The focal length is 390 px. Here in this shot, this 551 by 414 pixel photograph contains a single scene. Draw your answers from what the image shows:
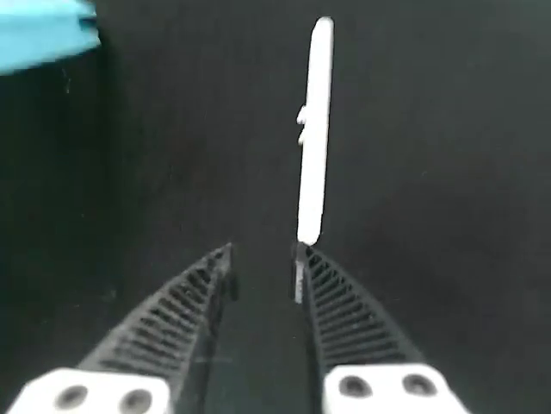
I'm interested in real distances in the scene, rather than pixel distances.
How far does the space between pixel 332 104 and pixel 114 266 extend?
0.157 metres

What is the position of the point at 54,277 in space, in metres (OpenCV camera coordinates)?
(-0.109, 0.037, 0.198)

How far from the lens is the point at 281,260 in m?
0.217

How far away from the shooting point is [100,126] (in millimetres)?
217

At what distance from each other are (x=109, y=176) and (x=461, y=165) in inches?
8.30

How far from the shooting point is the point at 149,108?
0.224 metres

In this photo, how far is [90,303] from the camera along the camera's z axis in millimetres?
198

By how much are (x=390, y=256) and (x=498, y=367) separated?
0.087 meters

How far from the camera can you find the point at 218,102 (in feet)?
0.757

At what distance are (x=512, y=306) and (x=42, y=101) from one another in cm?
29.3

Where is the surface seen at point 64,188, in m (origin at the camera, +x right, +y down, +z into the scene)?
(-0.109, -0.008, 0.207)

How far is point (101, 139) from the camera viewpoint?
0.708 ft

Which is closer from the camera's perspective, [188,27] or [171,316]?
[171,316]

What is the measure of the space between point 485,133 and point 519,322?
4.66 inches

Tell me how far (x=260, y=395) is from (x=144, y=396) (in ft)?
0.467

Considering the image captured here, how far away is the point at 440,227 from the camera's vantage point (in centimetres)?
23.6

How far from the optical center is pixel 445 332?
22.3 cm

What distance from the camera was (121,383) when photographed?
7.5 cm

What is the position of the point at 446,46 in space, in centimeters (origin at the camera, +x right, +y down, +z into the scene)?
(11.9, -10.6, 26.5)

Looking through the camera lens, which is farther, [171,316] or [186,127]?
[186,127]
